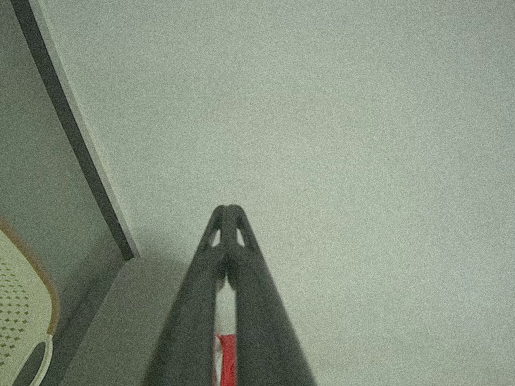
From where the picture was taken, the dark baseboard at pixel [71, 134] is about 23.2 inches away.
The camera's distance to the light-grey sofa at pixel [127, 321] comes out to 21.2 inches.
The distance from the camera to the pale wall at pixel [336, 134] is 24.6 inches.
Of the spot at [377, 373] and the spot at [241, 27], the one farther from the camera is the spot at [377, 373].
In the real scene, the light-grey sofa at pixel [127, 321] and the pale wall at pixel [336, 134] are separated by 25.7 inches, point to point.
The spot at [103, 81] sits 21.7 inches from the camera.
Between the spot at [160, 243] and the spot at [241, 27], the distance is 24.9 inches.
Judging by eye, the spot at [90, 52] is 20.5 inches from the camera.
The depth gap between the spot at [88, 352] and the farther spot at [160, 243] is 12.4 inches.
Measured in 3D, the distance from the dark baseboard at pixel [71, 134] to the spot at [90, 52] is 8.0 inches.
